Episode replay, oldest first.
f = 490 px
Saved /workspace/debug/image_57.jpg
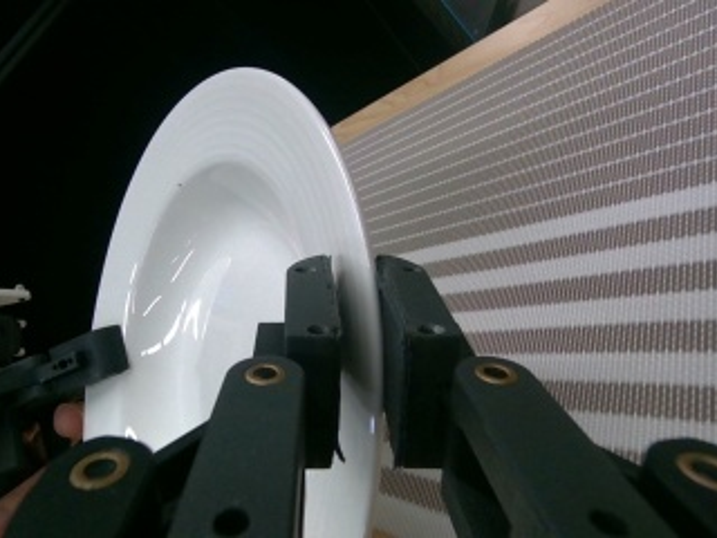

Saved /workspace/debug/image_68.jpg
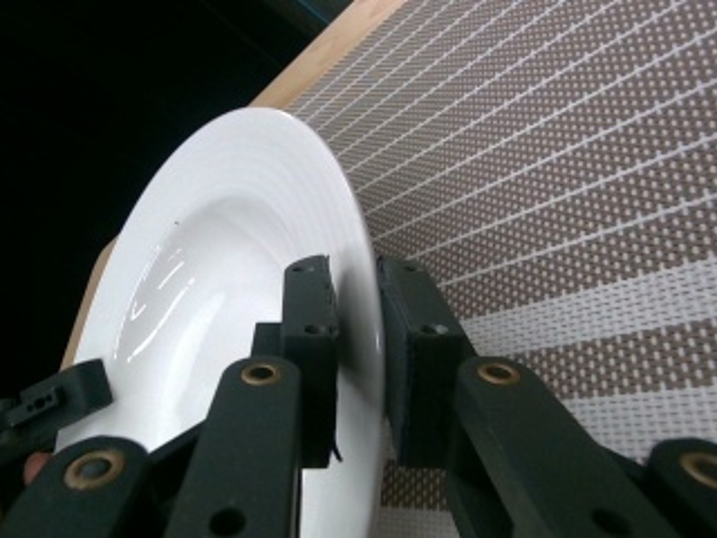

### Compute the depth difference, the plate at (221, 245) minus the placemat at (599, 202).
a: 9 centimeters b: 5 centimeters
a

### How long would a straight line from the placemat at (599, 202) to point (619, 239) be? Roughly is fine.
1 centimeter

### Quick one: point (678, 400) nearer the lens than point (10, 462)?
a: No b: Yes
b

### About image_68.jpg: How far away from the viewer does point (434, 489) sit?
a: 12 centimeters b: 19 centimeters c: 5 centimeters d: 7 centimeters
a

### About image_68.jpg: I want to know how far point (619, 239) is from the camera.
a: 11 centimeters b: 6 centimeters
a

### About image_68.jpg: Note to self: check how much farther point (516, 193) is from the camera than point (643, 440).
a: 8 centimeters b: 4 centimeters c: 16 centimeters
b

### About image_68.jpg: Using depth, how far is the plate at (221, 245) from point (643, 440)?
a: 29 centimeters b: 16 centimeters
b

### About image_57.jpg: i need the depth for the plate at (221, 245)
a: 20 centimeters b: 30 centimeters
a

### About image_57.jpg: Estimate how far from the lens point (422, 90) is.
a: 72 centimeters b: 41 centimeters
b

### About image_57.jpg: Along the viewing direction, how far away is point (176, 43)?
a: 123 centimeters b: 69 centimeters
a

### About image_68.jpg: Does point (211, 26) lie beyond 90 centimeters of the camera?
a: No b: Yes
b

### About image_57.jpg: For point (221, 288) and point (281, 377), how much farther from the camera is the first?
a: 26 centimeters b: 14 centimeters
b

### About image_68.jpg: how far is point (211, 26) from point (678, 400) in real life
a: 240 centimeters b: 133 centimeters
b

